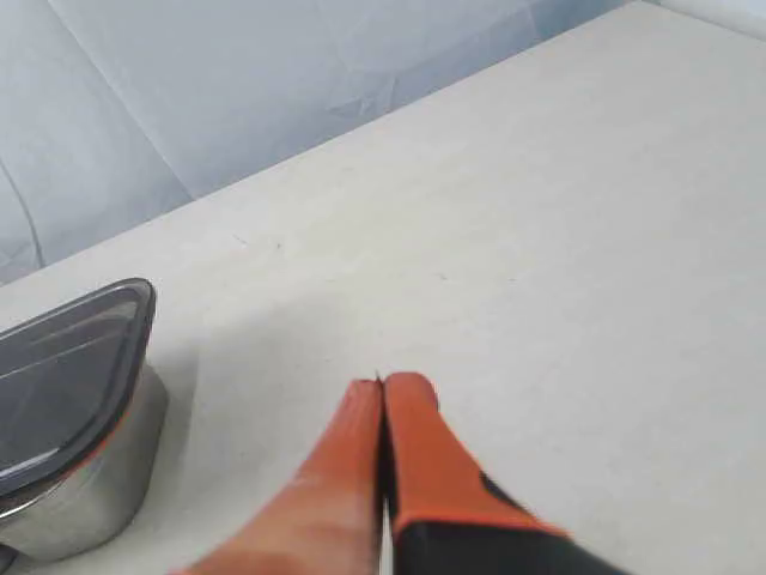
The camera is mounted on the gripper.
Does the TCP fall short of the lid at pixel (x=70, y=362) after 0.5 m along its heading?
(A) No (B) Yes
A
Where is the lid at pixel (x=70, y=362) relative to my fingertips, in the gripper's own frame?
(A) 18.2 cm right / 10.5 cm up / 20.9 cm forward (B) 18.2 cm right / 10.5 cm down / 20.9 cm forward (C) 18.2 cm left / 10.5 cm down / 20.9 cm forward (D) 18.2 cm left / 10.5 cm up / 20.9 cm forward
C
